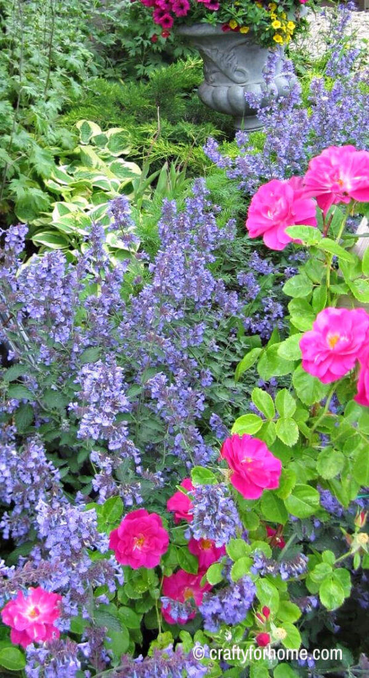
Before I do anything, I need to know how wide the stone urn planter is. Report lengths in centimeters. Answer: 36.3
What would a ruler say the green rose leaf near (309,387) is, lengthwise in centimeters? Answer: 4.4
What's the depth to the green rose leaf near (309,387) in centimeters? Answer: 115.1
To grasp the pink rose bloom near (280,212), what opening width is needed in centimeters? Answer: 8.2
